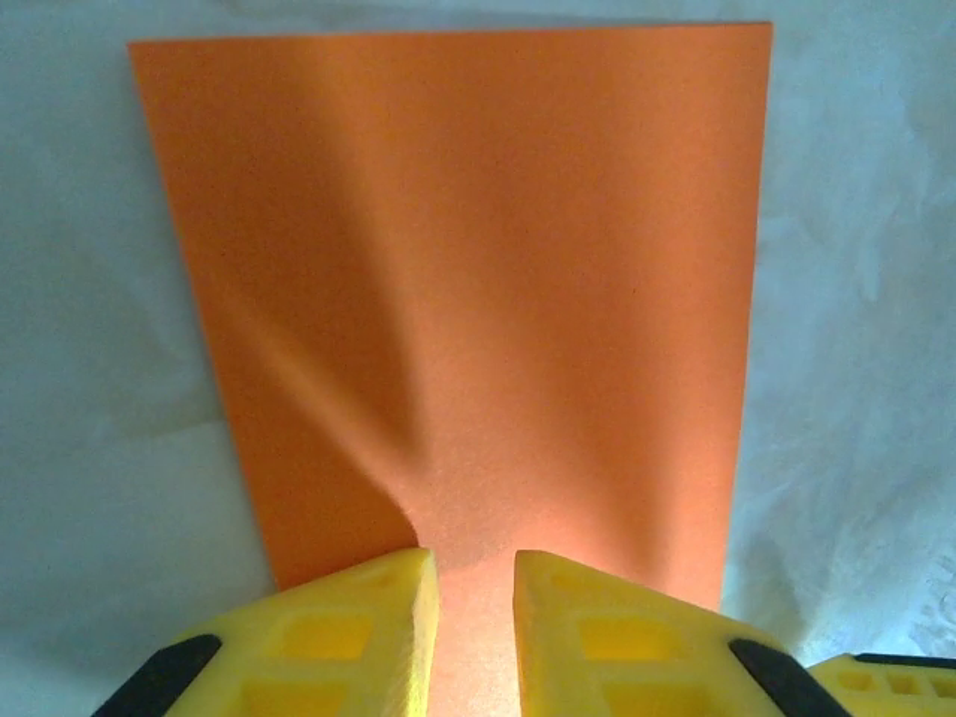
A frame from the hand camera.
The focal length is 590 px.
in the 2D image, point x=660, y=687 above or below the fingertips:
below
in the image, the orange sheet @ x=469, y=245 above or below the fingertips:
above
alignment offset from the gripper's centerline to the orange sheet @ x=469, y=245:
left by 0.1 centimetres; up by 5.1 centimetres
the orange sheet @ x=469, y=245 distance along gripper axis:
0.9 centimetres
